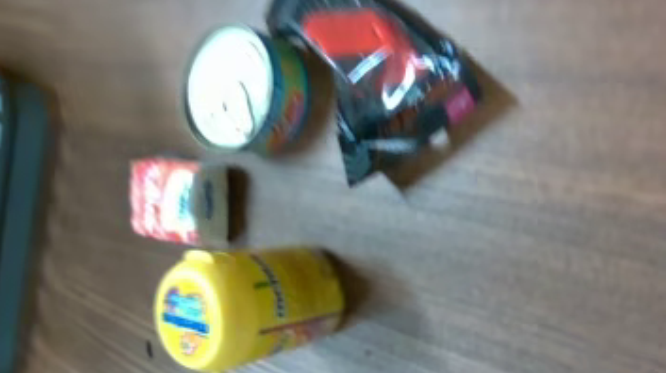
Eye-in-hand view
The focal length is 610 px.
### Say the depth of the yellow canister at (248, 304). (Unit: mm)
It's 291 mm away.

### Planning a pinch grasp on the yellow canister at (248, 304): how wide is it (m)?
Just about 0.053 m.

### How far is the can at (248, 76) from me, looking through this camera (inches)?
Around 13.7 in.

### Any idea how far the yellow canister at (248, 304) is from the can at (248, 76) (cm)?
About 13.0 cm, straight-line.

